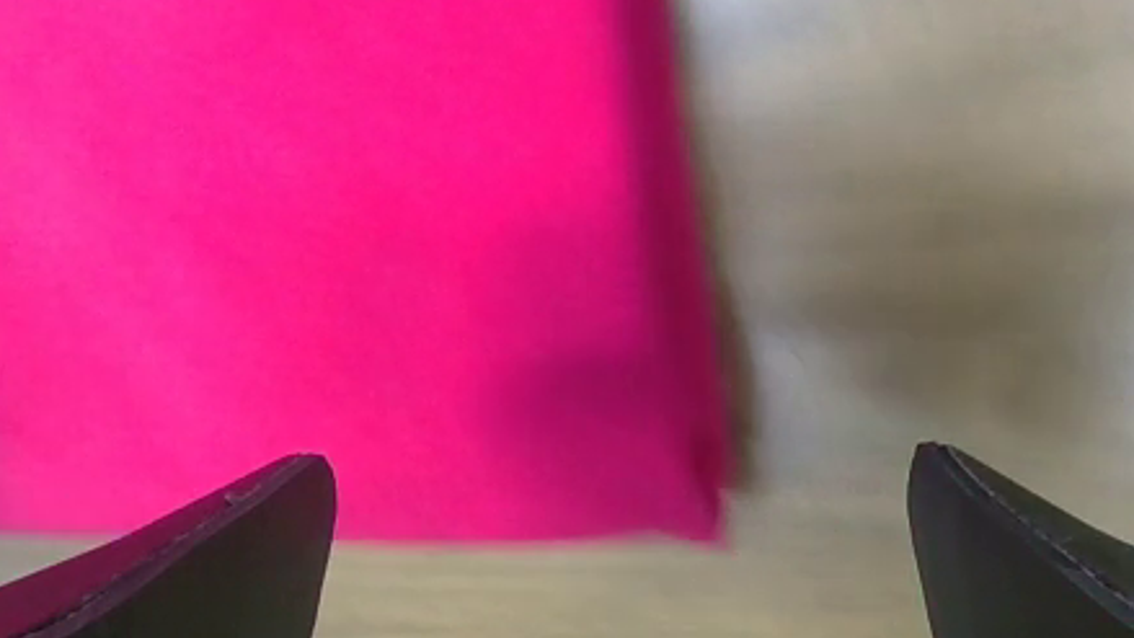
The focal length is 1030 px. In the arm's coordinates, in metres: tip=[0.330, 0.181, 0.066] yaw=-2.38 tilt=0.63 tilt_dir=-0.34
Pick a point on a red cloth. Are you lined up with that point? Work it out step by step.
Red cloth: at (249, 99)
Going straight down, the gripper lands at: (694, 381)
Gap right in the image ≈ -0.085 m
Gap up in the image ≈ 0.049 m
Image right, in the arm's axes = (cos(yaw), sin(yaw)) = (cos(-2.38), sin(-2.38)) = (-0.724, -0.690)
Image up, in the arm's axes = (-sin(yaw), cos(yaw)) = (0.690, -0.724)
Move = gap right × image right + gap up × image up = -0.085 × (-0.724, -0.690) + 0.049 × (0.690, -0.724) = (0.095, 0.023) m
Goal = tip + move = (0.330, 0.181) + (0.095, 0.023) = (0.425, 0.204) m
Distance to move = √(0.095² + 0.023²) = 0.098 m
Lined up (within 0.02 m)? 0.098 ≥ 0.02, so no
